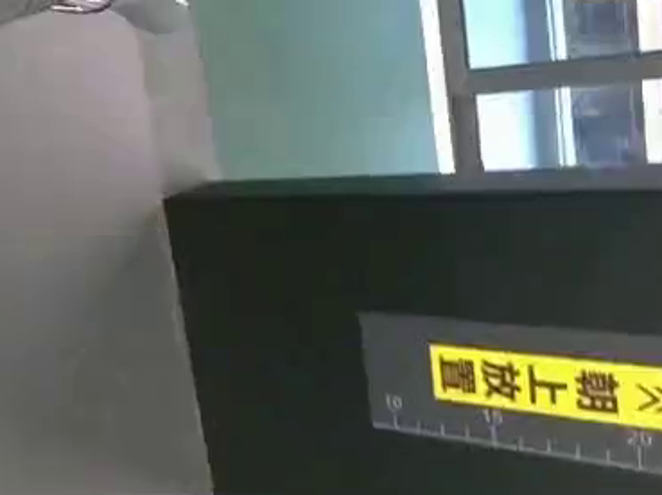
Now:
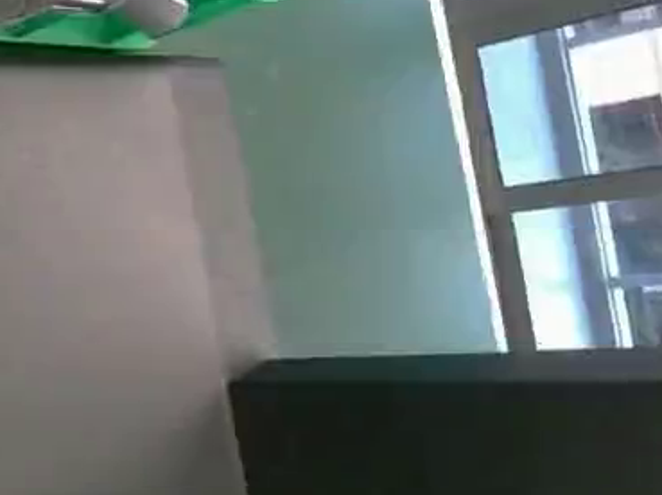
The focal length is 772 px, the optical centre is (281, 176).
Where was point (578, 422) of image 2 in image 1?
[496, 232]
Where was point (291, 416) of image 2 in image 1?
[225, 231]
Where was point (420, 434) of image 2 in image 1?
[347, 246]
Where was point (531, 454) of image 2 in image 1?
[450, 263]
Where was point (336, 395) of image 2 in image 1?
[269, 209]
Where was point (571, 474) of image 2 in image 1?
[485, 281]
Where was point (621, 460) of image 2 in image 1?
[533, 267]
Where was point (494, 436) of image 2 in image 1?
[416, 246]
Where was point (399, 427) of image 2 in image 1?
[327, 239]
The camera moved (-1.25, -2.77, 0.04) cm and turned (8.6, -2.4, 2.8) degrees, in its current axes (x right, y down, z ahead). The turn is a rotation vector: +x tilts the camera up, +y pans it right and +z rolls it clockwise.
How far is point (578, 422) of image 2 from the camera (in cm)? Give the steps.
Same point in image 1: (496, 232)
Lens distortion: small
With the camera's turn undone = (496, 232) rotated by (-8.6, 2.4, -2.8) degrees = (542, 340)
Shift in y = 340 - 422 = -82 px
Pixels from centre = 340 - 176 = 164 px
Depth = (focal length * move down - pixels from centre * move ahead) / shift = (772 * (-2.77) - 164 * 0.04) / (-82) = (-2138.44 - 6.56) / (-82) = -2145 / (-82) = 26.2 cm
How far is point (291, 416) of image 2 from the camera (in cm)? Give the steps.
Same point in image 1: (225, 231)
Lens distortion: small
With the camera's turn undone = (225, 231) rotated by (-8.6, 2.4, -2.8) degrees = (262, 351)
Shift in y = 351 - 416 = -65 px
Pixels from centre = 351 - 176 = 175 px
Depth = (focal length * move down - pixels from centre * move ahead) / shift = (772 * (-2.77) - 175 * 0.04) / (-65) = (-2138.44 - 7) / (-65) = -2145.44 / (-65) = 33.0 cm
